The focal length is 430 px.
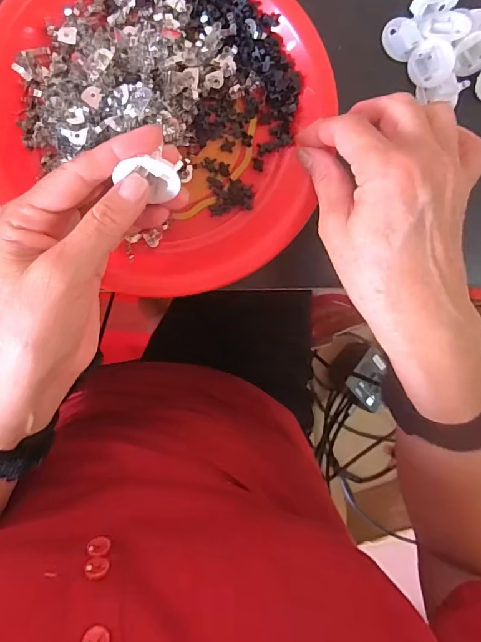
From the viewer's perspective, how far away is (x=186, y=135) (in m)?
0.27

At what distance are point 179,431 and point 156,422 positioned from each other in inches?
0.82

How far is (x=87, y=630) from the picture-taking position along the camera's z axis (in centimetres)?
23.3

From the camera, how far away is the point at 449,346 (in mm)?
236

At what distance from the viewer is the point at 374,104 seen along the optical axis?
0.770 feet

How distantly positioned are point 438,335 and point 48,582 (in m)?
0.23

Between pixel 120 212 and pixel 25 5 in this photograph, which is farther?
pixel 25 5

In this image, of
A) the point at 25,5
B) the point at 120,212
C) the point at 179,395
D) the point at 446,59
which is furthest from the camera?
the point at 179,395

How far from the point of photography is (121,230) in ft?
0.64

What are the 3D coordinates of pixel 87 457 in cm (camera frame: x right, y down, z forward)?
(-11.1, 8.8, 32.4)

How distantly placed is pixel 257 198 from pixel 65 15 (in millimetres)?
178

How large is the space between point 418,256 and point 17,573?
262 millimetres

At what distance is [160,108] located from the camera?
0.25 meters

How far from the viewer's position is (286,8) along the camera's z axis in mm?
256

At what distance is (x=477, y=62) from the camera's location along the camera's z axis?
0.31m

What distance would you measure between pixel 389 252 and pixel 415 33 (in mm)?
198

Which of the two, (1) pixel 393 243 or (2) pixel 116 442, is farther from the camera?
(2) pixel 116 442

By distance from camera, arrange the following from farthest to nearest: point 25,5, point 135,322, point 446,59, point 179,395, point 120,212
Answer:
1. point 135,322
2. point 179,395
3. point 446,59
4. point 25,5
5. point 120,212

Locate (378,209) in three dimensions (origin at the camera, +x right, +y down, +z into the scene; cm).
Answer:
(6.5, -5.8, 21.3)

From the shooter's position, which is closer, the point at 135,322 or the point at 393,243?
the point at 393,243

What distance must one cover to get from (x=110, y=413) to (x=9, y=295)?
194mm

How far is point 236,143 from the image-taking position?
281 millimetres

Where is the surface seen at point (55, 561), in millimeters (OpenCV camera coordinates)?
(-104, 123, 261)
